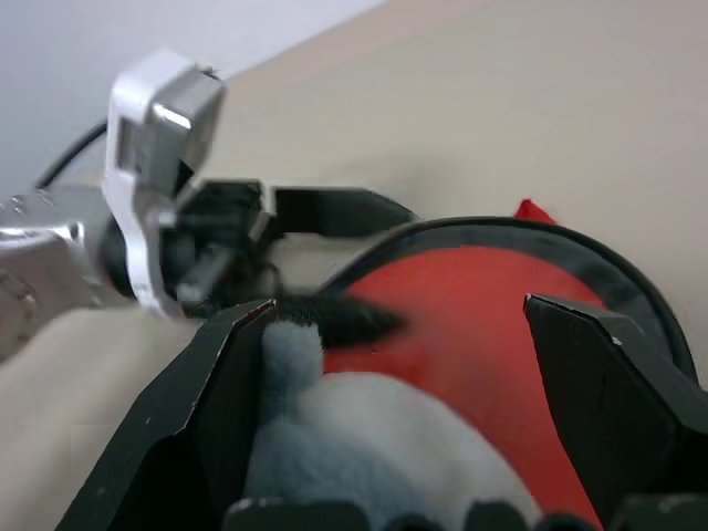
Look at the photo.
Q1. The point at (337, 497) vs the point at (151, 248): is the first one farther from the camera?
A1. no

Q2. Based on this photo, what's the distance between the point at (555, 336) and the point at (151, 248)? A rough figure will do.
A2. 16 cm

Q3. I'd like to know the distance between the point at (47, 505) and the point at (124, 300). A rough figure will do.
A3. 13 cm

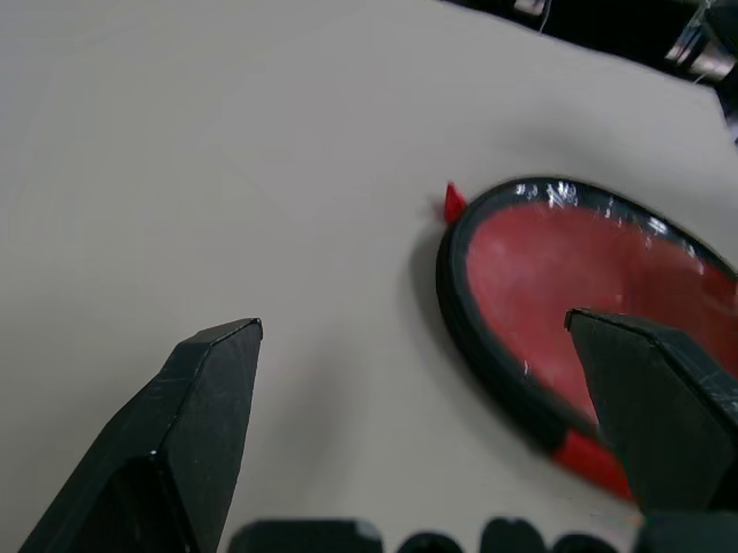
Q4. The point at (155, 522) vs the point at (285, 252): is the first one farther from the camera?
A4. no

Q5. Based on this photo, what's the distance between the point at (285, 252) and the point at (155, 522)? A rough figure will do.
A5. 17 cm

Q6. I'd like to know the distance between the point at (185, 532) and the point at (531, 378). A rough figure will do.
A6. 14 cm

